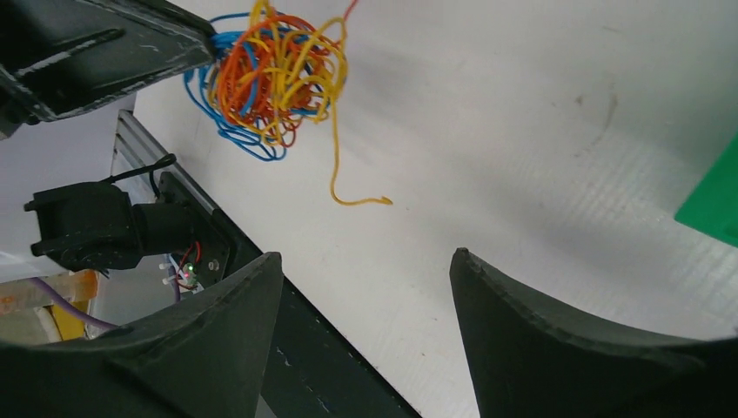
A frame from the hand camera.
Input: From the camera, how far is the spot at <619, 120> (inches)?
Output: 7.5 in.
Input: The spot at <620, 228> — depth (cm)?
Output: 19.2 cm.
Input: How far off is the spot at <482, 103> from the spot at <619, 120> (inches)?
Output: 3.0 in.
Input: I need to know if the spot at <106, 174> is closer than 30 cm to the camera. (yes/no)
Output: No.
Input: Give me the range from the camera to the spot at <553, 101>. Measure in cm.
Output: 21.1 cm.
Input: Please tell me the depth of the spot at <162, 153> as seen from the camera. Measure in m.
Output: 0.543 m.
